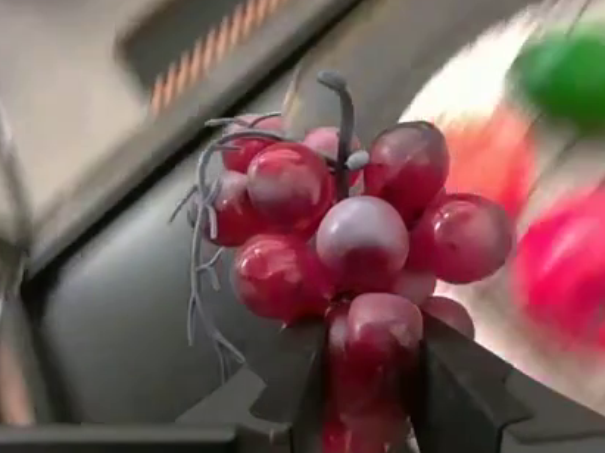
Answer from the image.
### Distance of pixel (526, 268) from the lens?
approximately 20.0cm

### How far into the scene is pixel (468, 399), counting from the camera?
approximately 6.7cm

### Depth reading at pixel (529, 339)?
approximately 25.3cm

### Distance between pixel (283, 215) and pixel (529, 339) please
approximately 20.9cm

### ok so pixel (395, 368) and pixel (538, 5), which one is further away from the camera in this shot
pixel (538, 5)

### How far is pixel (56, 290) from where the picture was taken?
approximately 36.5cm

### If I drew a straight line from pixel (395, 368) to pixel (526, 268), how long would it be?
approximately 14.0cm

